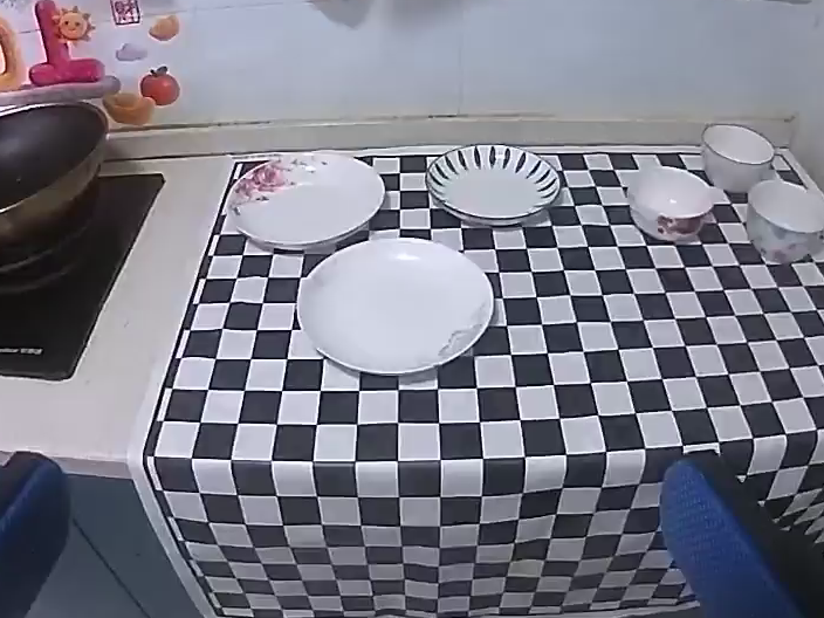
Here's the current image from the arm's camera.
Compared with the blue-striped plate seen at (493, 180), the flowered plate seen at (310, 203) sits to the left in the photo.
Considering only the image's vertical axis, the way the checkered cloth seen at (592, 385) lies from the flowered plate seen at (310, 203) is down.
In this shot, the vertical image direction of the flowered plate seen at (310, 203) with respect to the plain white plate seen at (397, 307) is up.
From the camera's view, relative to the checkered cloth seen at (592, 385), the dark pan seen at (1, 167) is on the left.
